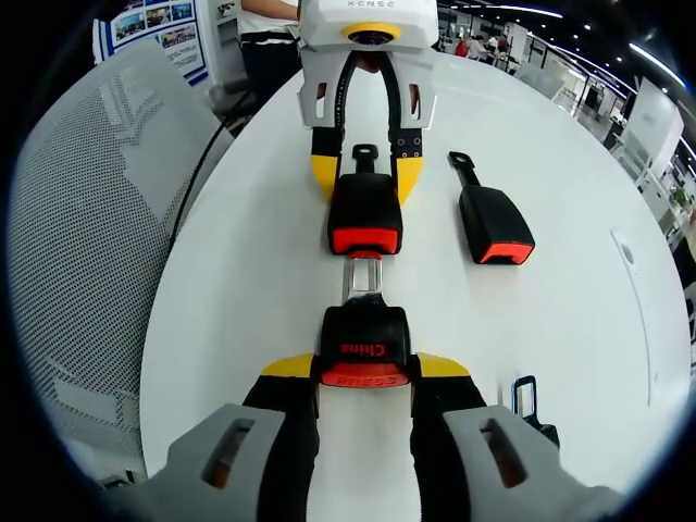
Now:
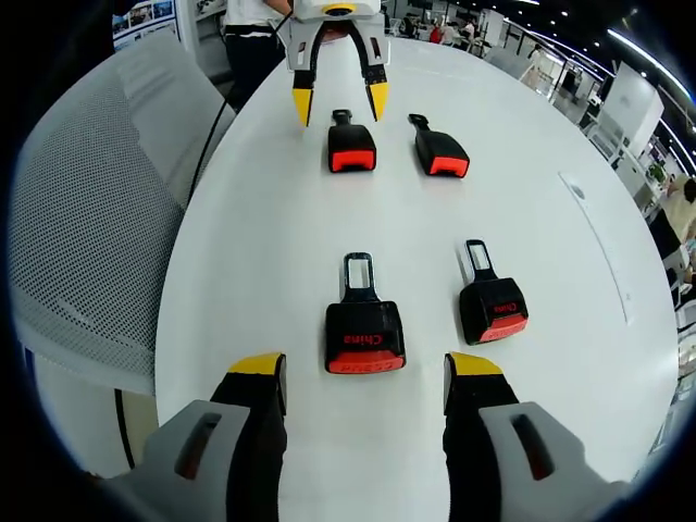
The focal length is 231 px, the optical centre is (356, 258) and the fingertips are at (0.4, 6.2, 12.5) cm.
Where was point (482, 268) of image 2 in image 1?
[525, 414]
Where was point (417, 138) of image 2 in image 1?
[462, 198]
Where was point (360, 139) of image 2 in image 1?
[382, 207]
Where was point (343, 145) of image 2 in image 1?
[358, 217]
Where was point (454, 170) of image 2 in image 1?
[511, 256]
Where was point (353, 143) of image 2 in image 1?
[373, 213]
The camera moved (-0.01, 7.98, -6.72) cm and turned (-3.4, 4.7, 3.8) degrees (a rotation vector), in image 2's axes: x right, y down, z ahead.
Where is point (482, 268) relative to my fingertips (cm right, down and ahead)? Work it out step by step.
In image 1: (525, 414)
Lens distortion: too large to triangulate
Depth by eye ≈ 18.4 cm
Right of the camera ≈ 11.2 cm
Down from the camera ≈ 0.9 cm
Offset = (right, down, depth) − fingertips = (11.2, 0.9, 18.4) − (0.4, 6.2, 12.5) = (10.8, -5.3, 5.9) cm
Between the fingers? no
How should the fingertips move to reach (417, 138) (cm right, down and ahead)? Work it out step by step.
In image 1: (462, 198)
Lens distortion: too large to triangulate
Depth by eye ≈ 25.6 cm
Right of the camera ≈ 7.6 cm
Down from the camera ≈ -15.1 cm
Offset = (right, down, depth) − fingertips = (7.6, -15.1, 25.6) − (0.4, 6.2, 12.5) = (7.2, -21.3, 13.1) cm
Between the fingers? no
